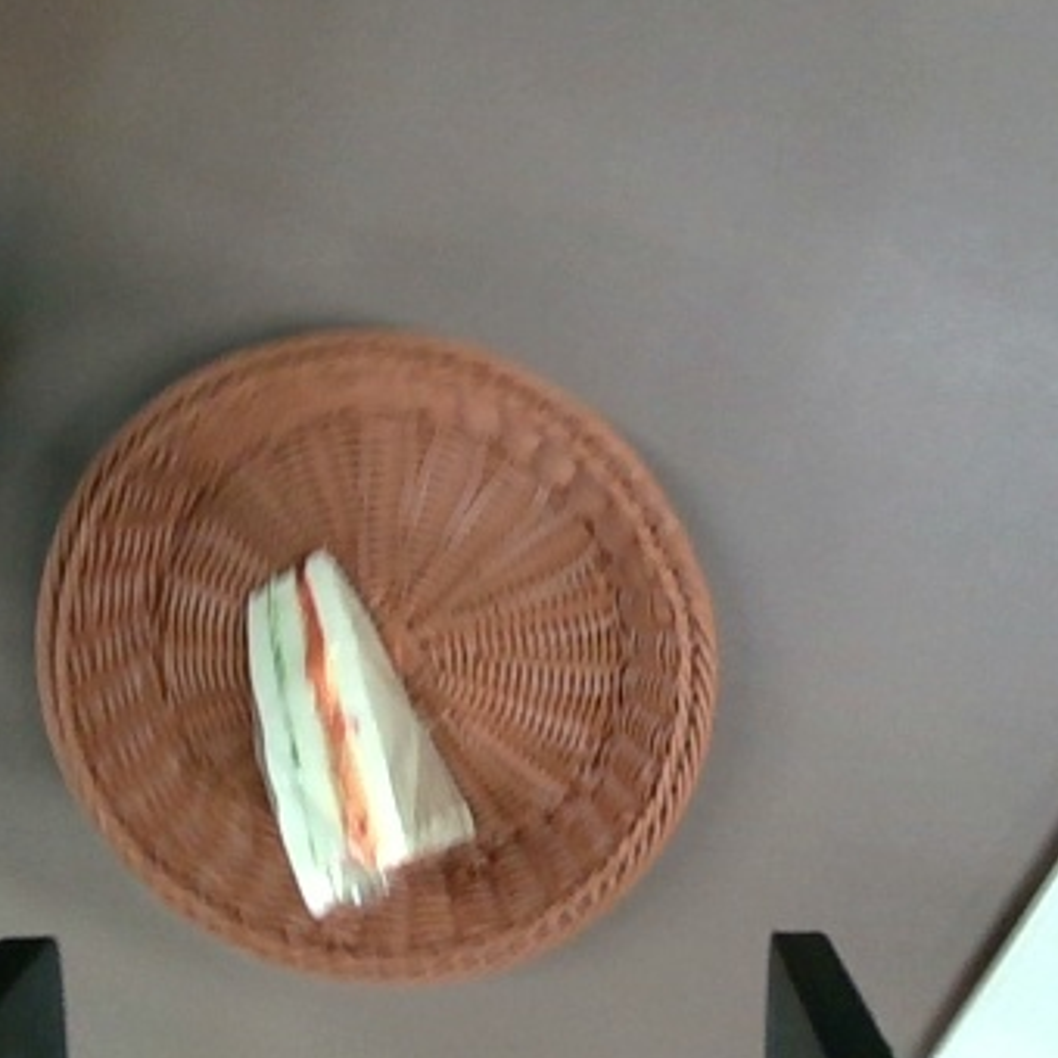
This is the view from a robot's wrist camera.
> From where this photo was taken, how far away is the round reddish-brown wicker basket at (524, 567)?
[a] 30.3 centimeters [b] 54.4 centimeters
b
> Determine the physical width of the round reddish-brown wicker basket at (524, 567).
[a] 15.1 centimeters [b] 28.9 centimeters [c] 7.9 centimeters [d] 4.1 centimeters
b
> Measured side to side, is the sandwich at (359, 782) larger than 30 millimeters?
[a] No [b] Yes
b
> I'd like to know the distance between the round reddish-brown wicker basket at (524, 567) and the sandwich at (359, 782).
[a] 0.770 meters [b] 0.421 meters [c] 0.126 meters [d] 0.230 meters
c
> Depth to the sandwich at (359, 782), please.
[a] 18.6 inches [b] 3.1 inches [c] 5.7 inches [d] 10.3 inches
a
